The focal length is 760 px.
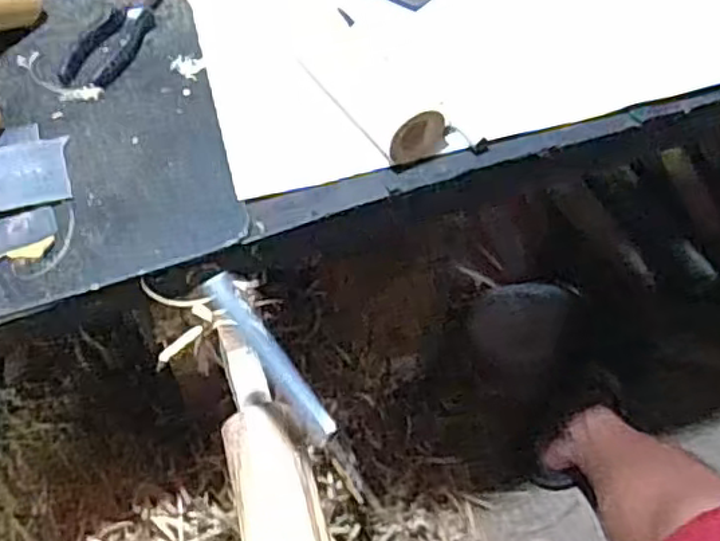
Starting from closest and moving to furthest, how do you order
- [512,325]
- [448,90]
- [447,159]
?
[447,159] < [448,90] < [512,325]

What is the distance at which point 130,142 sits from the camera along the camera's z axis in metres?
0.593

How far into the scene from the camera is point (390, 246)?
0.967 m

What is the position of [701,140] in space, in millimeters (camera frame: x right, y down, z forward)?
(492, -195, 1146)

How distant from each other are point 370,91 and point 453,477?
19.77 inches

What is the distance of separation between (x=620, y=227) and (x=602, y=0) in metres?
0.396

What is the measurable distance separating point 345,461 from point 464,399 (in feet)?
1.043

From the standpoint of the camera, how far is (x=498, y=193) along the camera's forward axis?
1.137 meters

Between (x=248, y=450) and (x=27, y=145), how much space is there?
322mm

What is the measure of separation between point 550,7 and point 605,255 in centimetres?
41.4

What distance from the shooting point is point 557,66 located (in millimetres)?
881

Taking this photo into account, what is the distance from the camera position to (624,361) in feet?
3.743

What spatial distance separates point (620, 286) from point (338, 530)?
1.879 feet

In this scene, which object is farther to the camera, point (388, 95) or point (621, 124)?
point (388, 95)

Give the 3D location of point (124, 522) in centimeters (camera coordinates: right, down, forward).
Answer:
(-24.0, 25.0, 77.4)

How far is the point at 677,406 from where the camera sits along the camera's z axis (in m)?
1.120

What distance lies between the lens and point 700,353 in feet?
3.718

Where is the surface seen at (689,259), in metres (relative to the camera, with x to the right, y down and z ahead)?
(0.467, -0.022, 1.150)

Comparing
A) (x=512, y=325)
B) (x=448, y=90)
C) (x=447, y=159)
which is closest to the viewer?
(x=447, y=159)

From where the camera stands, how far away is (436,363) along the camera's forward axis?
1080mm

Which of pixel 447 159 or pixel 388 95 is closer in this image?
pixel 447 159

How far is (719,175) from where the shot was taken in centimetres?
115.4
